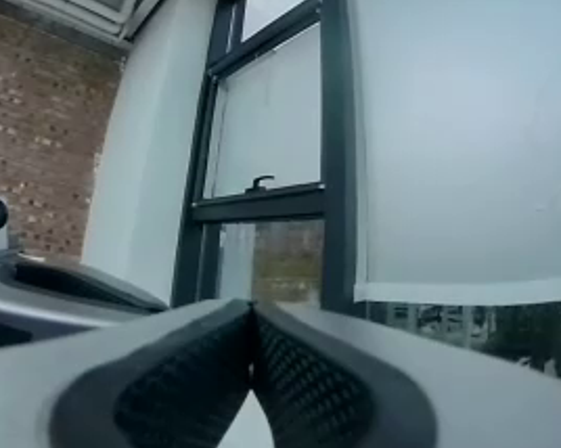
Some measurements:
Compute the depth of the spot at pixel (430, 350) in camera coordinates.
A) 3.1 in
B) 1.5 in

A

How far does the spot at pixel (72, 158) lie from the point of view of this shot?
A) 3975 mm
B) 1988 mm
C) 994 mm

B

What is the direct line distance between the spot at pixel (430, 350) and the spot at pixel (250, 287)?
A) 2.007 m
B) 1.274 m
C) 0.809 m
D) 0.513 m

B

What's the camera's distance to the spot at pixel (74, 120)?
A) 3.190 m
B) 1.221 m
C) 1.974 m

C

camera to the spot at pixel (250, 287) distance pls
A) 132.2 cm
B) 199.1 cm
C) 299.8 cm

A

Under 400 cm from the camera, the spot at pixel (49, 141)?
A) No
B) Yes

B

